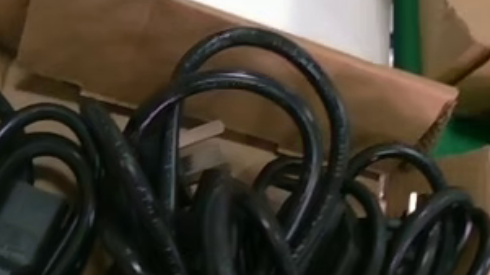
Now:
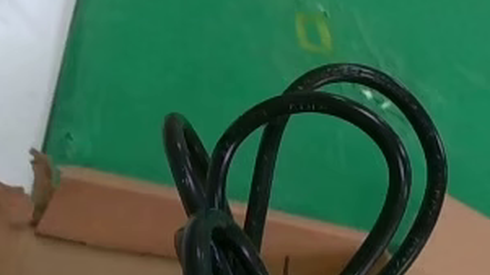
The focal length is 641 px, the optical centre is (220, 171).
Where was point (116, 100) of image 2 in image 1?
out of view
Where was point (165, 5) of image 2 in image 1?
out of view
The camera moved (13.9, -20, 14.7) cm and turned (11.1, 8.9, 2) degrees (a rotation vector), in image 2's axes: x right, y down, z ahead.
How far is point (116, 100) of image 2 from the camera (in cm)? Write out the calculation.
In image 1: out of view, so can't triangulate
Depth by eye ≈ 37.5 cm
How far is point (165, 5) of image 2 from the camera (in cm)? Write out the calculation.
In image 1: out of view, so can't triangulate
Depth by eye ≈ 43.6 cm
